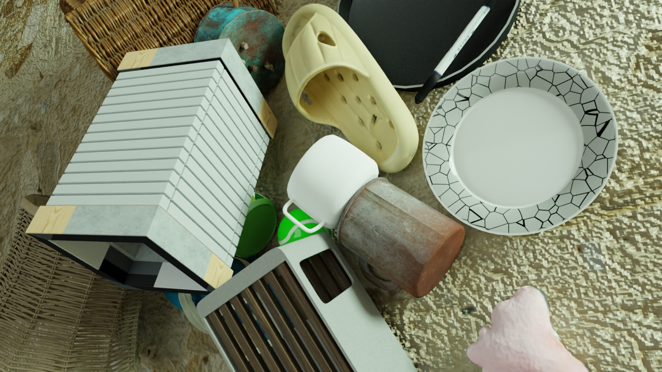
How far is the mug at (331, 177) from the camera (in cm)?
53.3
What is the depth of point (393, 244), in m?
0.463
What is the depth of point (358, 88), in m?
0.527
